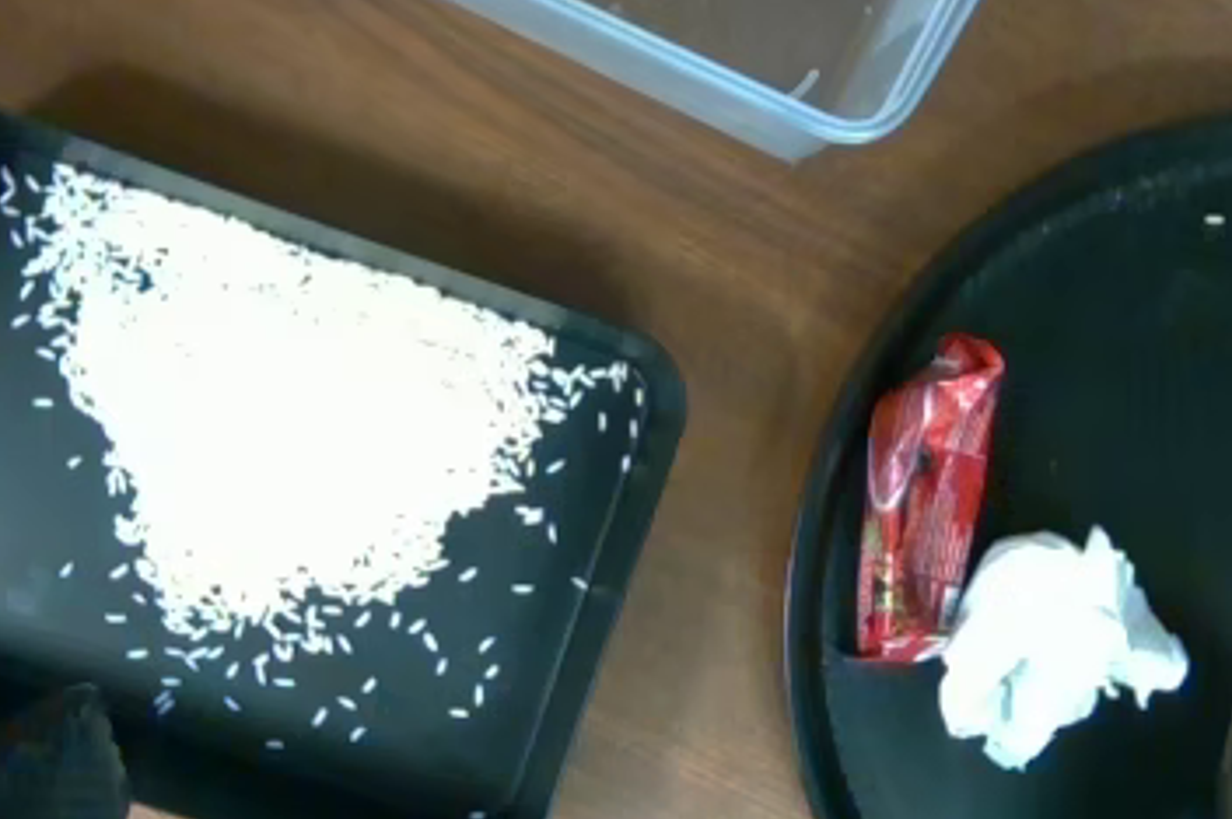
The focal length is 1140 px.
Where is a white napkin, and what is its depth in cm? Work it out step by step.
Pixel: (1065, 638)
Opposite edges: (940, 691), (1139, 588)
Size in pixels = √((1139 - 940)² + (691 - 588)²) = 224 px
Real size ≈ 7.7 cm
Depth = focal length × real size / size in pixels = 1140 × 7.7 / 224 = 39.2 cm
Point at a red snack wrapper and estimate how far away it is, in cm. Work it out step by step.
Pixel: (932, 414)
Opposite edges: (891, 659), (946, 339)
Size in pixels = √((946 - 891)² + (659 - 339)²) = 325 px
Real size ≈ 11.0 cm
Depth = focal length × real size / size in pixels = 1140 × 11.0 / 325 = 38.6 cm
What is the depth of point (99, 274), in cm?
37.9
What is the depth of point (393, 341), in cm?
38.6
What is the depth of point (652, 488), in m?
0.372
